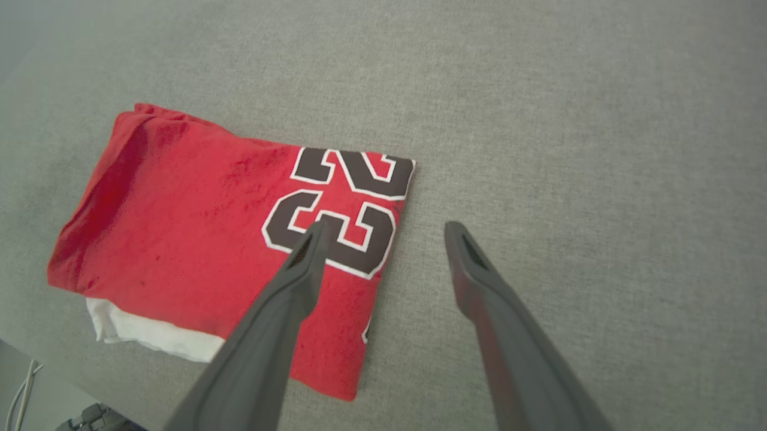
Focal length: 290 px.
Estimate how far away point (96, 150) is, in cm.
27.3
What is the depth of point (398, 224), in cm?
19.4
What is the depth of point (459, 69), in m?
0.23
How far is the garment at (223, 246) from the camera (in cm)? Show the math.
Real span ~ 14.9 cm
Edges: (195, 359), (250, 139)
Span in pixels = sqrt((250 - 195)**2 + (359 - 139)**2) = 227 px
Distance from the camera = focal length * real span / span in pixels = 290 * 14.9 / 227 = 19.0 cm
